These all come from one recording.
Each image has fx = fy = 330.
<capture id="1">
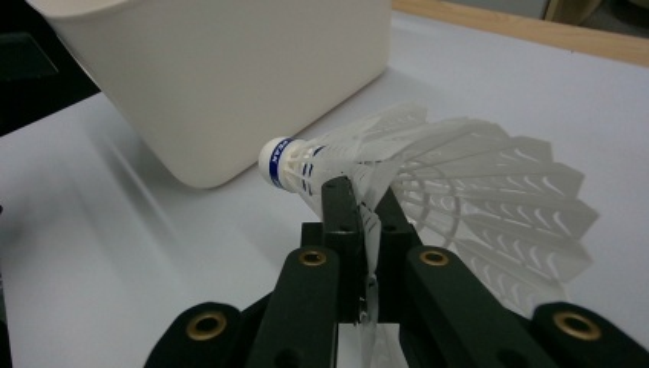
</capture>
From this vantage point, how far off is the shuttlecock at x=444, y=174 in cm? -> 13.4
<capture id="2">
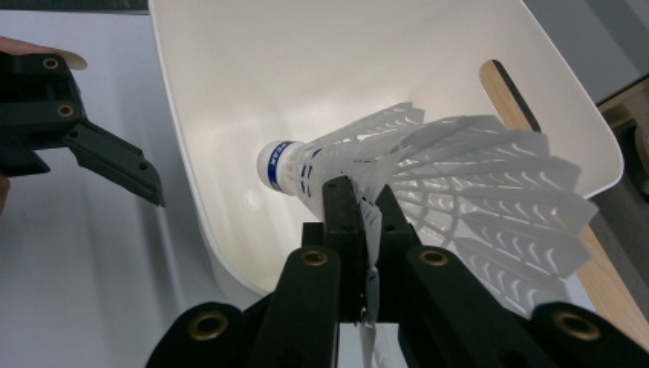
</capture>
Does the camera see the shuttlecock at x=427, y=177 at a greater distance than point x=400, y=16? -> nope
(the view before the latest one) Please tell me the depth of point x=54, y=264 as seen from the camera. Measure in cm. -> 24.8
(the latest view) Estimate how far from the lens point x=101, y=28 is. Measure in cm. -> 29.5
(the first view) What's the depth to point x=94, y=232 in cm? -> 26.3
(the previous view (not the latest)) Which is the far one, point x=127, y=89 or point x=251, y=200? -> point x=251, y=200
